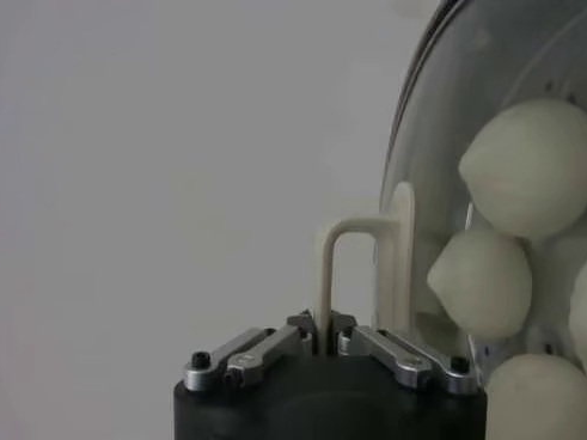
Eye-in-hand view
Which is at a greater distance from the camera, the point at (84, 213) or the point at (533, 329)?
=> It would be the point at (84, 213).
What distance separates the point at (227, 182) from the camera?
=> Estimated at 481 mm.
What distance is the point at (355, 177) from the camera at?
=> Roughly 484 mm.
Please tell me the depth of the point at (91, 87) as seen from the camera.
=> Estimated at 477 mm.
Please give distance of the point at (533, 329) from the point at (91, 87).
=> I'd say 512 mm.
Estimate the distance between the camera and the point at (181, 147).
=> Roughly 480 mm.
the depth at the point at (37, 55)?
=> That's 475 mm.
